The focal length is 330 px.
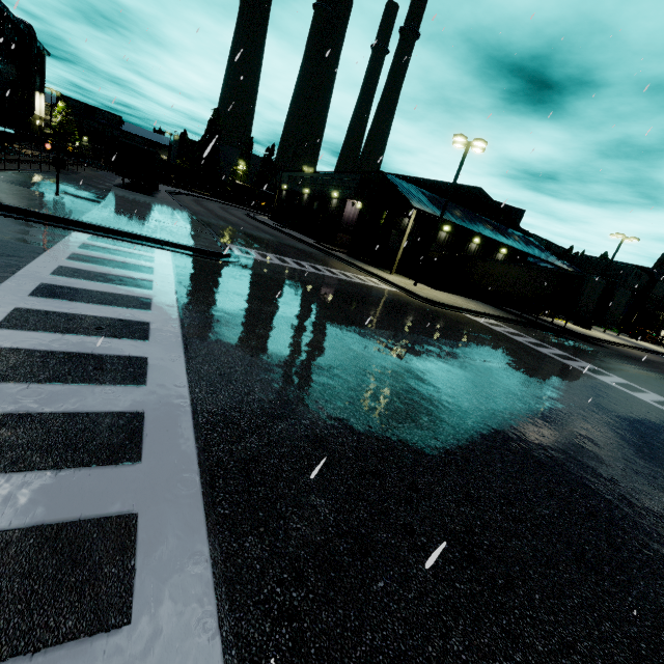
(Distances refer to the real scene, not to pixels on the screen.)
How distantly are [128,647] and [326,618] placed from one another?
128 centimetres

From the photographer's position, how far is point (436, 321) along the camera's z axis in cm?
1519

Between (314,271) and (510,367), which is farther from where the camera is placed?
(314,271)

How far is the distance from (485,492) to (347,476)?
1.97m

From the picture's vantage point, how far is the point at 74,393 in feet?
12.6

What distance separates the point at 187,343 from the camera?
19.1 feet

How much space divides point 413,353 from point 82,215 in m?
12.9

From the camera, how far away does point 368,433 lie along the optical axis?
4.90m

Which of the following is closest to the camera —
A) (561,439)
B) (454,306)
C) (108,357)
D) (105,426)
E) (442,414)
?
(105,426)

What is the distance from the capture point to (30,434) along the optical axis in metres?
3.15

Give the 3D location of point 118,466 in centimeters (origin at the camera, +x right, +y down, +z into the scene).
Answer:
(-200, 126, 311)

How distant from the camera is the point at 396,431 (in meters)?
5.19

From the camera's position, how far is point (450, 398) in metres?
7.06

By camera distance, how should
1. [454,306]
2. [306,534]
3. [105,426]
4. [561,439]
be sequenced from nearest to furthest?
[306,534], [105,426], [561,439], [454,306]

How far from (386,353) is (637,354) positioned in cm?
3340

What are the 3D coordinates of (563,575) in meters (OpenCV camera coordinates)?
(2.43, 2.55, 3.49)

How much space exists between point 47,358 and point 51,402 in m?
1.01

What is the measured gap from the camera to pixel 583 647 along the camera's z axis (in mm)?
2812

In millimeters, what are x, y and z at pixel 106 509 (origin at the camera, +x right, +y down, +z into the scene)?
(-1835, 1447, 2699)

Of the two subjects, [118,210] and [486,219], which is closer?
[118,210]

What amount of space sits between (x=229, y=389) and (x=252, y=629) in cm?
304

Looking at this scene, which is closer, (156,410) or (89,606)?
(89,606)

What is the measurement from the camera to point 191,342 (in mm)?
5906
